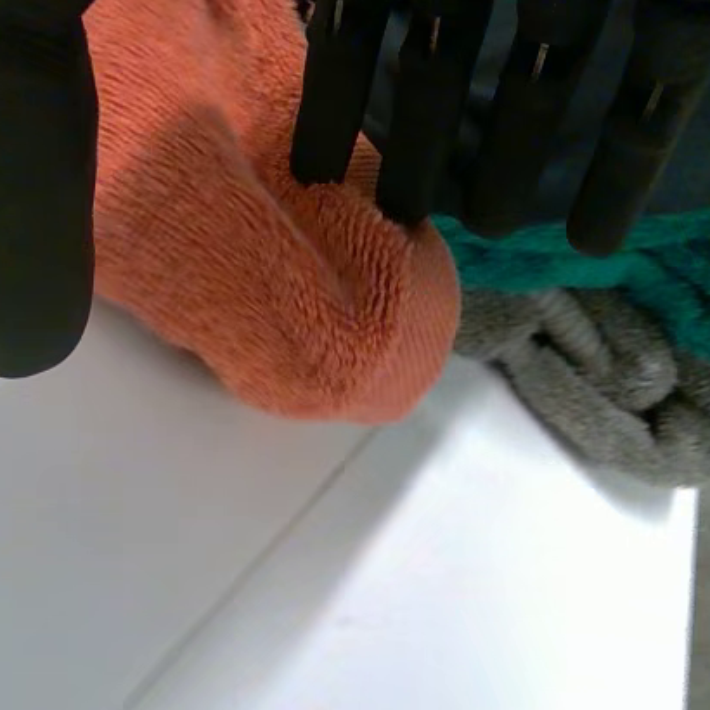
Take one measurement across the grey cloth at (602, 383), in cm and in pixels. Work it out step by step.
Real size ≈ 5.1 cm
Edges: (568, 442), (643, 314)
Size in the image = √((643 − 568)² + (442 − 314)²) = 148 px
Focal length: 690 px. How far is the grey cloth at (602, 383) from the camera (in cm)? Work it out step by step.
Distance from the camera = focal length × real size / size in the image = 690 × 5.1 / 148 = 23.8 cm
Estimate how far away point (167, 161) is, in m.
0.13
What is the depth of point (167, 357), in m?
0.16
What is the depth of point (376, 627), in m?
0.15
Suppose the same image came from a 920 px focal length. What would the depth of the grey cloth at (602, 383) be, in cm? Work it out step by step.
Distance from the camera = focal length × real size / size in the image = 920 × 5.1 / 148 = 31.7 cm
